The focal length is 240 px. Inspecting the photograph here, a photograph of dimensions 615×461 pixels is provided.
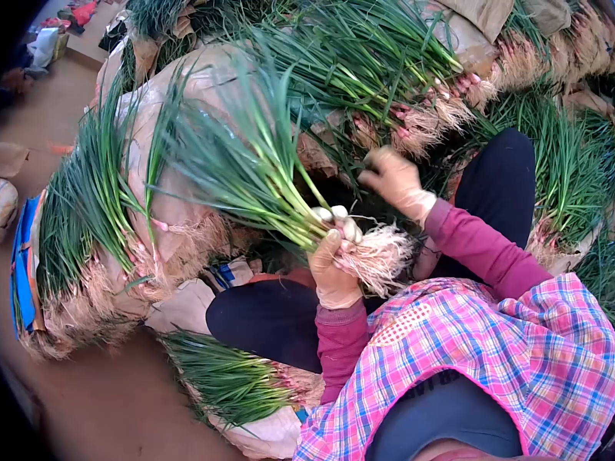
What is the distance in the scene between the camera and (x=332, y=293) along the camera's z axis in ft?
1.149

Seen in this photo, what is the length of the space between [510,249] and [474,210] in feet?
0.441

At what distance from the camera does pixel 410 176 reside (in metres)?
0.390

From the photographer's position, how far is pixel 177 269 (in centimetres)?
50.6

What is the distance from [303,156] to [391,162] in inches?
7.42

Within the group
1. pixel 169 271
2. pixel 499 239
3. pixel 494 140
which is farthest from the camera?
pixel 169 271

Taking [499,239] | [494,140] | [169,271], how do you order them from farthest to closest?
[169,271]
[494,140]
[499,239]

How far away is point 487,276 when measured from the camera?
30.9 centimetres

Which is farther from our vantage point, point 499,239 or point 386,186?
point 386,186

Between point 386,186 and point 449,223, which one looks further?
point 386,186

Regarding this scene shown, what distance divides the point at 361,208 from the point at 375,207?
0.041 m

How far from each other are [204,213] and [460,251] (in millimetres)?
515

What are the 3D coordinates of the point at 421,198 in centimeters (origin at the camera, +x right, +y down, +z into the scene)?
(19.7, -5.5, 37.4)

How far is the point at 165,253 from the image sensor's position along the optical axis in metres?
0.440

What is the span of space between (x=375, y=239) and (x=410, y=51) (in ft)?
1.528

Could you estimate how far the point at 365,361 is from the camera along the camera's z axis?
290 millimetres

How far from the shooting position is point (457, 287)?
33.7 cm

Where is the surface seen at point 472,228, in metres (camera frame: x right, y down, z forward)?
(0.270, -0.002, 0.322)

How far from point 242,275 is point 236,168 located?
1.327 feet

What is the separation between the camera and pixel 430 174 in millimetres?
616

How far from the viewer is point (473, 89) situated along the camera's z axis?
37.1 cm

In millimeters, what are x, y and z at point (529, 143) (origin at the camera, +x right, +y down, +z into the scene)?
(471, -188, 310)
